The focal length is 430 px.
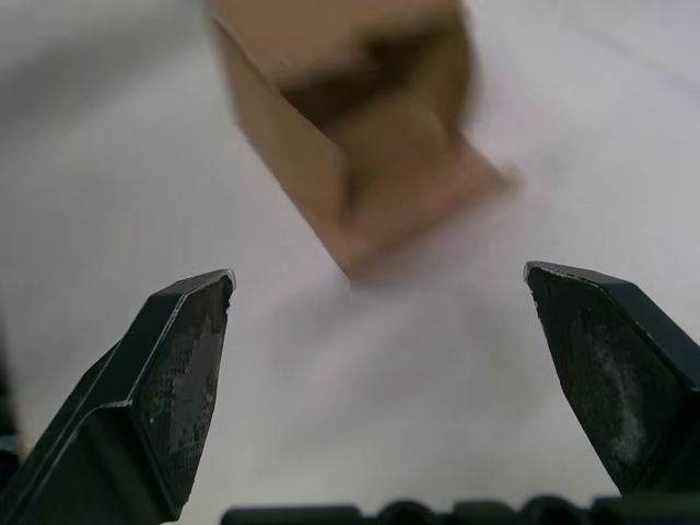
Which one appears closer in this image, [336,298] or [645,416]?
[645,416]

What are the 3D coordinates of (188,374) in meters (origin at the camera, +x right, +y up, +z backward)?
(-0.028, -0.020, -0.074)

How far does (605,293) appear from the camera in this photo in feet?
0.243

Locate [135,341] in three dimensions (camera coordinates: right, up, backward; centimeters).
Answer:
(-3.3, -1.2, -6.5)

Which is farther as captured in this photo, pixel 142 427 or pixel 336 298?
pixel 336 298

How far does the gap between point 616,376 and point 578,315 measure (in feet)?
0.047

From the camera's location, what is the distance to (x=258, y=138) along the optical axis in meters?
0.213

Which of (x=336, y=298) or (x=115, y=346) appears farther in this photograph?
(x=336, y=298)

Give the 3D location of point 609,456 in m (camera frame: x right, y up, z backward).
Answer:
(0.044, -0.033, -0.073)

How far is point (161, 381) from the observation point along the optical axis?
0.064 metres

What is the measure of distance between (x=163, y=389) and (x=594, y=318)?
73 mm

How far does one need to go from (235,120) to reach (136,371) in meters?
0.196

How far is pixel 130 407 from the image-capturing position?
56 millimetres

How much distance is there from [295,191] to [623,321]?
0.157m

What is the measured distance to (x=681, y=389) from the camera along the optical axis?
5.9 cm

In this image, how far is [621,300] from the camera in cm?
7.2

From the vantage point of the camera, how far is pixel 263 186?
8.18 inches

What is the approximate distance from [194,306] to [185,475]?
2.8 cm

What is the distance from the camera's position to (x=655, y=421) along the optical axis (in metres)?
0.062

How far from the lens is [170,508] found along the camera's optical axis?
6.8cm
